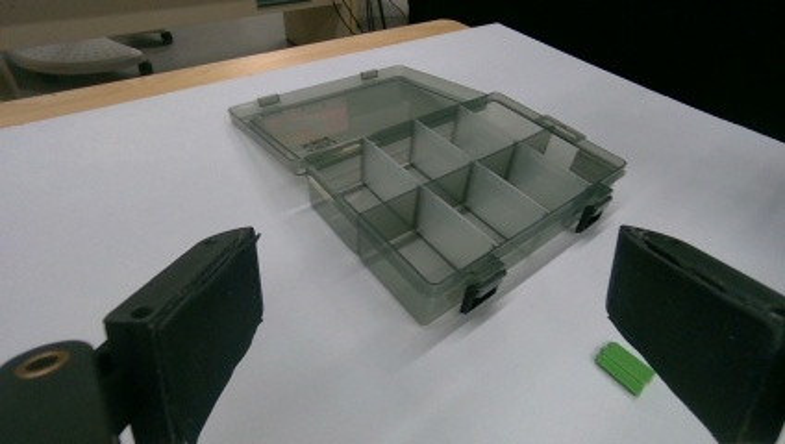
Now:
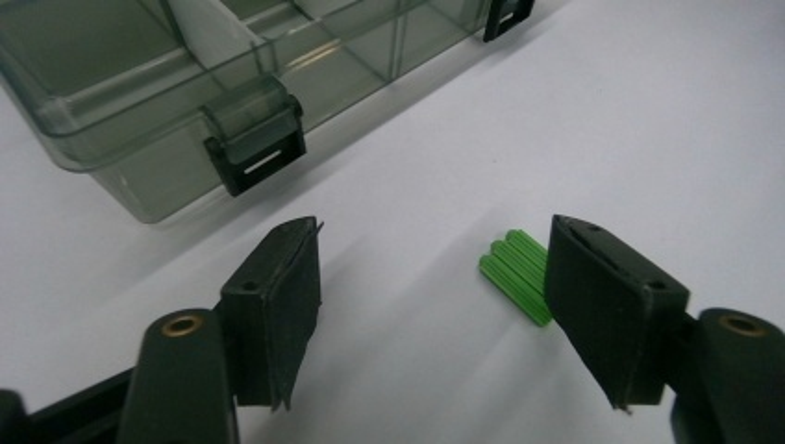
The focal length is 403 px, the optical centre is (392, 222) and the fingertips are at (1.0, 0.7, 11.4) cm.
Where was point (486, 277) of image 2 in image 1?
[599, 366]
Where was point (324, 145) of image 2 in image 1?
[501, 289]
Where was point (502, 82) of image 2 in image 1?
[589, 256]
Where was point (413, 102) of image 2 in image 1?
[541, 266]
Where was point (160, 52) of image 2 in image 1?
[401, 232]
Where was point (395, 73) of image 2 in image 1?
[530, 250]
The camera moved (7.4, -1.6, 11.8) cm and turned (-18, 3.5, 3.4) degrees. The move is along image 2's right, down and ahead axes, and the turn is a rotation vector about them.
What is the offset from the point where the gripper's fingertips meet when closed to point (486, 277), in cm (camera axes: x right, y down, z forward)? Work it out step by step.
In image 1: (599, 366)
Lens distortion: small
With the camera's turn undone = (599, 366) rotated by (18, -3.5, -3.4) degrees = (563, 221)
Disparity in x = 563 - 486 = 77 px
Pixels from centre = 563 - 392 = 171 px
Depth = (focal length * move right - pixels from centre * move ahead) / disparity = (403 * 7.4 - 171 * 11.8) / 77 = (2982.2 - 2017.8) / 77 = 964.4 / 77 = 12.5 cm
Right of the camera = (x - centre x) * depth / focal length = (486 - 392) * 12.5 / 403 = 2.9 cm
Down from the camera = (y - centre y) * depth / focal length = (277 - 222) * 12.5 / 403 = 1.7 cm
From the fingertips = (right, down, depth) - fingertips = (2.9, 1.7, 12.5) - (1.0, 0.7, 11.4) = (1.9, 1.0, 1.1) cm
Between the fingers? maybe
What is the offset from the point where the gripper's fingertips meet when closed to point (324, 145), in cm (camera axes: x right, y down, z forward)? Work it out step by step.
In image 1: (501, 289)
Lens distortion: small
With the camera's turn undone = (501, 289) rotated by (18, -3.5, -3.4) degrees = (475, 156)
Disparity in x = 475 - 324 = 151 px
Pixels from centre = 475 - 392 = 83 px
Depth = (focal length * move right - pixels from centre * move ahead) / disparity = (403 * 7.4 - 83 * 11.8) / 151 = (2982.2 - 979.4) / 151 = 2002.8 / 151 = 13.3 cm
Right of the camera = (x - centre x) * depth / focal length = (324 - 392) * 13.3 / 403 = -2.2 cm
Down from the camera = (y - centre y) * depth / focal length = (145 - 222) * 13.3 / 403 = -2.5 cm
From the fingertips = (right, down, depth) - fingertips = (-2.2, -2.5, 13.3) - (1.0, 0.7, 11.4) = (-3.2, -3.2, 1.9) cm
Between the fingers? no
